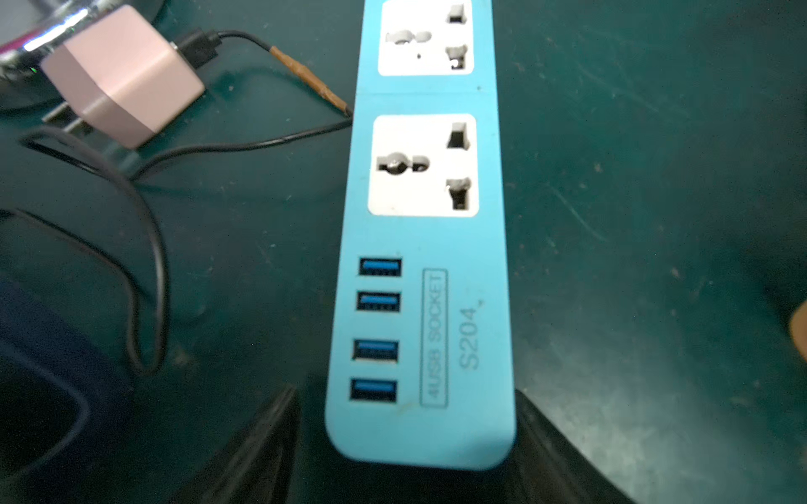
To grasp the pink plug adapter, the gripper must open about 4.7 cm.
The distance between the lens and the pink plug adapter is 12.0 cm.
